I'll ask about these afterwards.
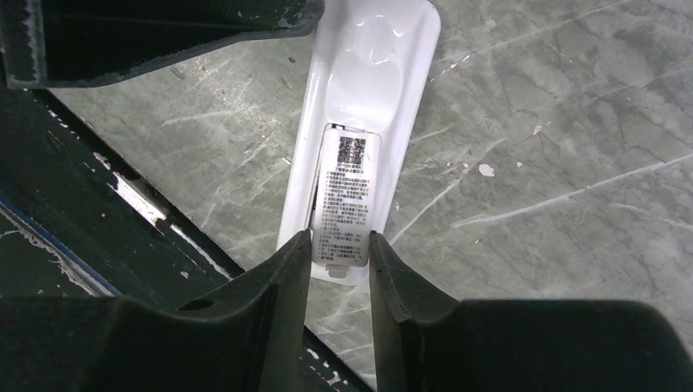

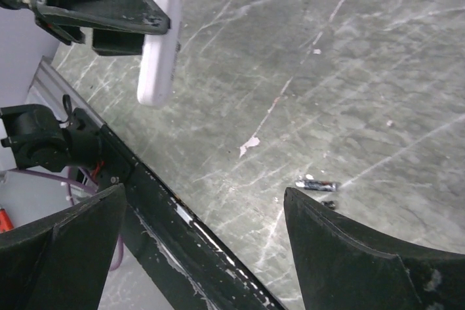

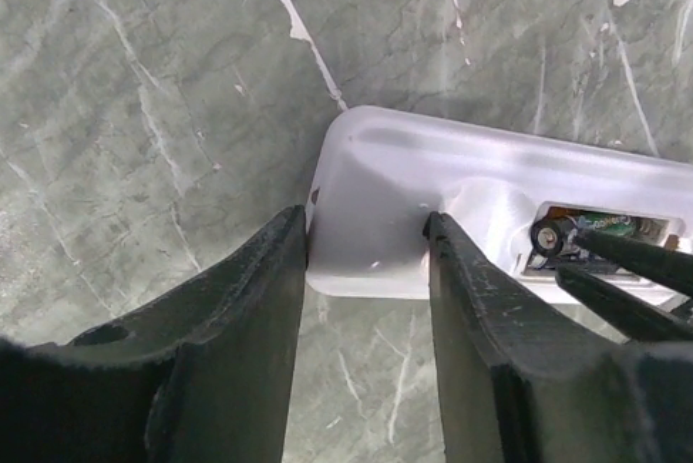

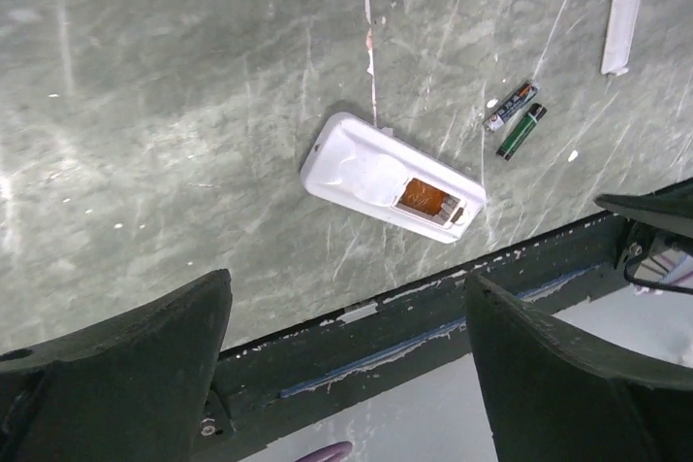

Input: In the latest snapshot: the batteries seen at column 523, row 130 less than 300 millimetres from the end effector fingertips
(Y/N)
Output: Y
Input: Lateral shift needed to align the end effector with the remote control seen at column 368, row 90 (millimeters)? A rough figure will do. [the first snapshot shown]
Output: 12 millimetres to the right
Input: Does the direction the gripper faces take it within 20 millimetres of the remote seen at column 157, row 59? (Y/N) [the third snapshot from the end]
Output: N
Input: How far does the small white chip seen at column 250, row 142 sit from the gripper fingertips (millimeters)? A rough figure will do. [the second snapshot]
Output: 216 millimetres
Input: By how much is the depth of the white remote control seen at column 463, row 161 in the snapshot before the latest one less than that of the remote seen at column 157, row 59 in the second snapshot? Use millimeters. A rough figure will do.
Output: 56 millimetres
